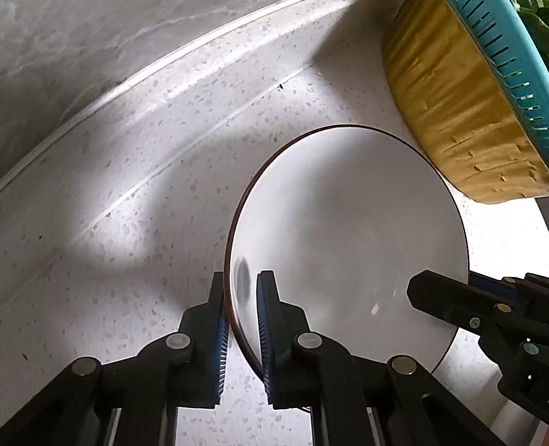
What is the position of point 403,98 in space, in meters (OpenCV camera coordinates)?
(0.115, -0.106, 0.234)

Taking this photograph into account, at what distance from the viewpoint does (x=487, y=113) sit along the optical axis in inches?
6.47

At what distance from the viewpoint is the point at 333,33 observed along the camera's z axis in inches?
7.75

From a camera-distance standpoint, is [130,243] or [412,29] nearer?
[130,243]

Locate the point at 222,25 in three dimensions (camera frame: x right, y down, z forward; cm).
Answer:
(-2.4, -10.0, 13.0)

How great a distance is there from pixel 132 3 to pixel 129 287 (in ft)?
0.459

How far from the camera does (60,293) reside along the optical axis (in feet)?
0.461

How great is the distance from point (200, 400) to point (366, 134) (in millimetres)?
125

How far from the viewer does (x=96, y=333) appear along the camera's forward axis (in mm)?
140

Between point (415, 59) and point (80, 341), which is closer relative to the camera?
point (80, 341)

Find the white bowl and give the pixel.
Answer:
(347, 228)

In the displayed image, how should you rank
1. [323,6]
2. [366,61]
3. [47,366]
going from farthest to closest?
[366,61] > [323,6] > [47,366]

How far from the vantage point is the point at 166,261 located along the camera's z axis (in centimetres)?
16.2

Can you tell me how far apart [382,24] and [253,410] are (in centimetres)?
35.4

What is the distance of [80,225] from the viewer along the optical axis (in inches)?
5.71

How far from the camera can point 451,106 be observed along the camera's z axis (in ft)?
0.630

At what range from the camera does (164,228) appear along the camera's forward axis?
16.6cm

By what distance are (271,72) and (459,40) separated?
0.441 feet

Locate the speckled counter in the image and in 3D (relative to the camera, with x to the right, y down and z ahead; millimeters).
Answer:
(134, 194), at (-82, -16, 164)
